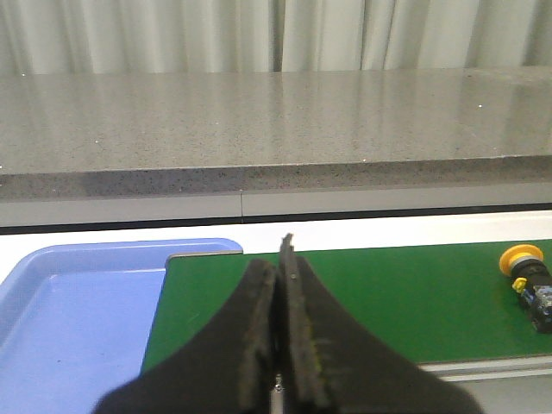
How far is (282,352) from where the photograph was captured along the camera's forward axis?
99 millimetres

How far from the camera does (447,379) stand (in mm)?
325

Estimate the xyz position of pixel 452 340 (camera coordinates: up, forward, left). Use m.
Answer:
(-0.120, 0.337, -0.139)

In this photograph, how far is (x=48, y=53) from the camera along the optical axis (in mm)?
1113

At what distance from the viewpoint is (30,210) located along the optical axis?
598 mm

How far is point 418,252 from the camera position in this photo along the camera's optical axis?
1.446 feet

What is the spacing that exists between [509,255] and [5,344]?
19.39 inches

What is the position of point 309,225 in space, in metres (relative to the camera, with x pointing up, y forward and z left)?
(-0.056, 0.622, -0.048)

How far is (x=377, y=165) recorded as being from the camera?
59.8 cm

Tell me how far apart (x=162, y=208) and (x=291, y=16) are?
29.08 inches

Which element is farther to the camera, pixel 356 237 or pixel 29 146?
pixel 29 146

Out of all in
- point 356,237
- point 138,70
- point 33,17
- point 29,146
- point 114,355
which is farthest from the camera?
point 138,70

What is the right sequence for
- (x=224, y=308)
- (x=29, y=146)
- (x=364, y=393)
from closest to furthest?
(x=364, y=393), (x=224, y=308), (x=29, y=146)

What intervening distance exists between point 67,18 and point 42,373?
99.3 centimetres

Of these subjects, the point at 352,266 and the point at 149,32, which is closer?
the point at 352,266

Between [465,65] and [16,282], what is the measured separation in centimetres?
120.4

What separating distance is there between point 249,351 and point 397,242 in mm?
534

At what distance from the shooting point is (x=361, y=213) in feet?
2.100

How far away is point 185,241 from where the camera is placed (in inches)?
20.84

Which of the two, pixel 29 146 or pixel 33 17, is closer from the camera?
pixel 29 146

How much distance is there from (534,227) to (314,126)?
1.209ft

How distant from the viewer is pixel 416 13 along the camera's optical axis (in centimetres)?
117.0

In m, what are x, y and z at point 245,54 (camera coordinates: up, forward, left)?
(0.370, 1.179, 0.087)
